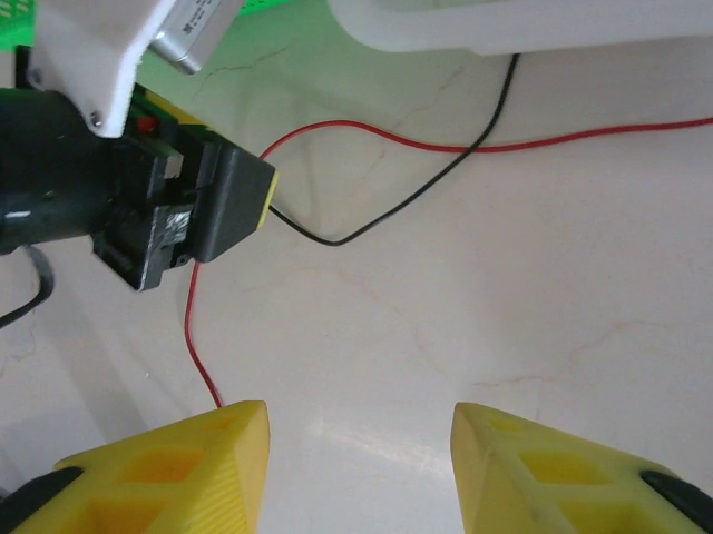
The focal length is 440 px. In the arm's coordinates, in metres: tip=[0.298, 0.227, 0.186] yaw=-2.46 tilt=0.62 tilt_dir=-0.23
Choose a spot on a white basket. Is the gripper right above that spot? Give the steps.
White basket: at (506, 27)
Where the gripper would land: (478, 328)
Error right in the picture ≈ 0.024 m
Error up in the picture ≈ 0.115 m
Picture right, in the arm's axes = (cos(yaw), sin(yaw)) = (cos(-2.46), sin(-2.46)) = (-0.777, -0.630)
Picture up, in the arm's axes = (-sin(yaw), cos(yaw)) = (0.630, -0.777)
Move = error right × picture right + error up × picture up = 0.024 × (-0.777, -0.630) + 0.115 × (0.630, -0.777) = (0.054, -0.104) m
Goal = tip + move = (0.298, 0.227) + (0.054, -0.104) = (0.352, 0.123) m
Distance to move = √(0.054² + (-0.104)²) = 0.117 m
Lined up (within 0.02 m)? 0.117 ≥ 0.02, so no
